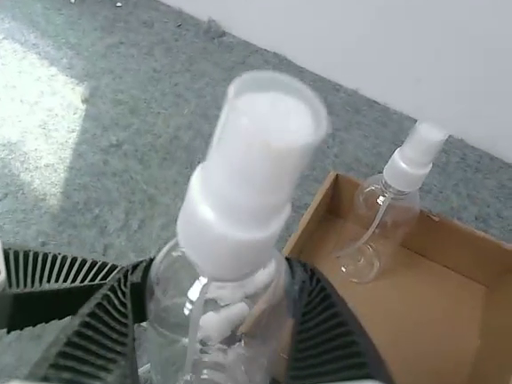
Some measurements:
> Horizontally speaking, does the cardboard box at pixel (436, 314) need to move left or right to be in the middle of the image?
left
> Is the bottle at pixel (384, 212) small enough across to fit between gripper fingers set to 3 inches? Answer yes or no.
Yes.
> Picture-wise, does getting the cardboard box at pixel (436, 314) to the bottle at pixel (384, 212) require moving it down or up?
up
